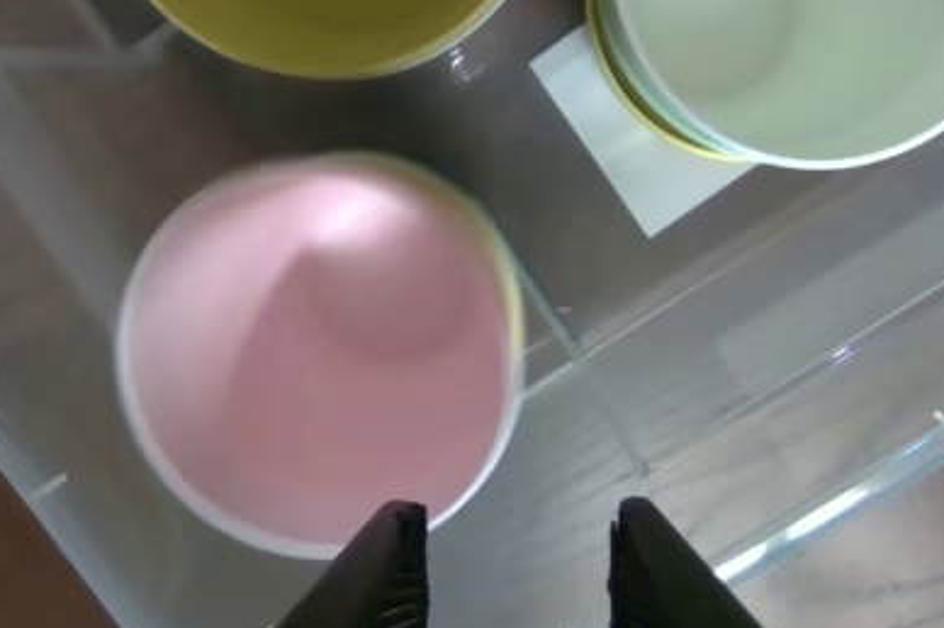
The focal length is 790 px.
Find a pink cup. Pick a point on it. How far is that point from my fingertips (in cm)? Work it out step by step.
Where the fingertips would meet: at (491, 538), depth ≈ 9.5 cm
Pink cup: at (317, 329), depth ≈ 16.1 cm
Ahead = object depth - fingertip depth = 16.1 - 9.5 = 6.6 cm
Right of the fingertips ≈ -3.6 cm
Down from the fingertips ≈ -1.9 cm
Total distance = √(ahead² + right² + down²) = √(6.6² + (-3.6)² + (-1.9)²) = 7.8 cm
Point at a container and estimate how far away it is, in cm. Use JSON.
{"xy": [782, 351], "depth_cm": 27.5}
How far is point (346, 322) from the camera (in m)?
0.16
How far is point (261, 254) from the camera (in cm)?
15.4
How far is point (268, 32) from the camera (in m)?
0.22
